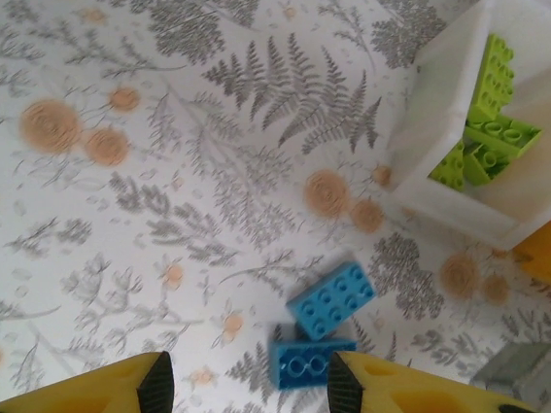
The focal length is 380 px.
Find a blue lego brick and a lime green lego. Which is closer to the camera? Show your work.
Blue lego brick: pixel (331, 300), depth: about 28.4 cm
Lime green lego: pixel (494, 85), depth: about 31.5 cm
Depths: 28.4 < 31.5
Closer to the camera: blue lego brick
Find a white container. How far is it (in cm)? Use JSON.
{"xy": [499, 213], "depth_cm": 30.0}
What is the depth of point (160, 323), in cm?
27.4
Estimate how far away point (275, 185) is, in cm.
30.5
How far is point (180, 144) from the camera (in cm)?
28.9
